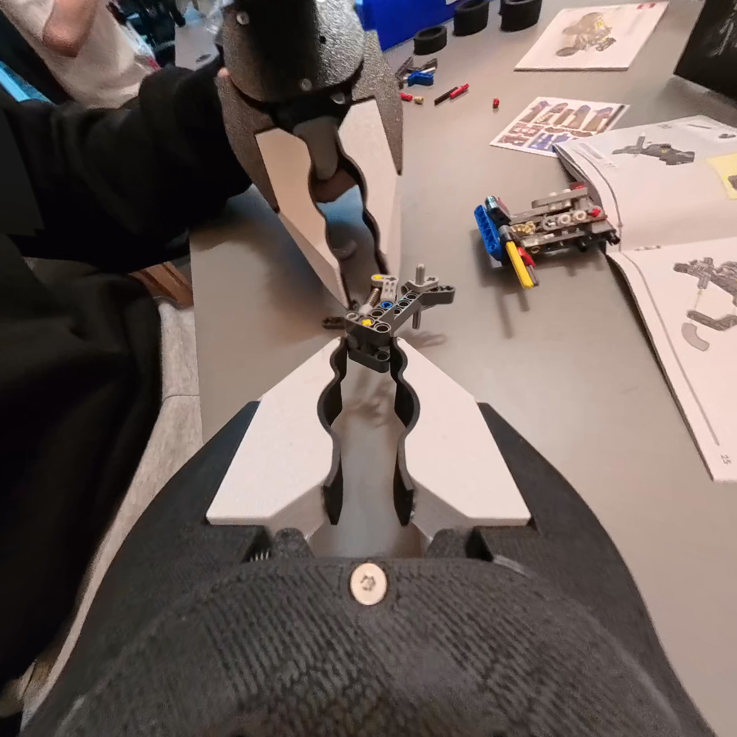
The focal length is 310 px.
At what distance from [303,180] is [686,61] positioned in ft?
1.109

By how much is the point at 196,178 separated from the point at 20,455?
24.1 cm

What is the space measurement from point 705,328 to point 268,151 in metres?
0.245

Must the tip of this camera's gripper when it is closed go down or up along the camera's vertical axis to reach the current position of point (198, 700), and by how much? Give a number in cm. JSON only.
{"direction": "down", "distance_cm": 5.6}

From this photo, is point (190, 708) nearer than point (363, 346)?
Yes

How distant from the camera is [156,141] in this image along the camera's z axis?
0.249m

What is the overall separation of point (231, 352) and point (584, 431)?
0.220 m

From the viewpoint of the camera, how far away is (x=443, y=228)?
239mm

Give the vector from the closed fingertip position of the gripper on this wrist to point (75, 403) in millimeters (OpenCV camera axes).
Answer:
(-213, 40, 72)

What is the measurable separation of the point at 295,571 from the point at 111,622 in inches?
1.14

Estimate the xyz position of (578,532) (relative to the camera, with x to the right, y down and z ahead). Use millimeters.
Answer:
(41, 32, 61)

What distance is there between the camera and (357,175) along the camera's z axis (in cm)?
17.8

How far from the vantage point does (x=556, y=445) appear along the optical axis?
0.487 ft

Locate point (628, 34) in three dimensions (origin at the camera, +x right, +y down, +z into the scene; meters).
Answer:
(0.262, -0.336, 0.311)

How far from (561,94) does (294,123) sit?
10.94 inches

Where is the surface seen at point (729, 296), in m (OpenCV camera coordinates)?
(0.186, -0.037, 0.160)

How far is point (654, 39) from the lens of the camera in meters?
0.302

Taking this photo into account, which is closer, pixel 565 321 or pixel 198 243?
pixel 565 321

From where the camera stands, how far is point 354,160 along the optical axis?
17.0 centimetres

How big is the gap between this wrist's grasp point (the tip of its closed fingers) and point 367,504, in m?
0.082

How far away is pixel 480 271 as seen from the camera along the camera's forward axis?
21.0 cm

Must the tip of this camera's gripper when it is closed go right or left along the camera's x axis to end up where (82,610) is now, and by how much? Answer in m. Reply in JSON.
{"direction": "left", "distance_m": 0.190}

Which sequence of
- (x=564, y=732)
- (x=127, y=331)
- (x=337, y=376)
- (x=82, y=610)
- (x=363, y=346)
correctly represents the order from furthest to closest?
(x=127, y=331), (x=82, y=610), (x=363, y=346), (x=337, y=376), (x=564, y=732)

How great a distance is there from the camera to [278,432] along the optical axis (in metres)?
0.083

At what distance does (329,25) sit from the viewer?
0.158 m

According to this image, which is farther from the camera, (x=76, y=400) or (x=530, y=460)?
(x=76, y=400)

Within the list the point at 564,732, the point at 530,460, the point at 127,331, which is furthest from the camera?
the point at 127,331
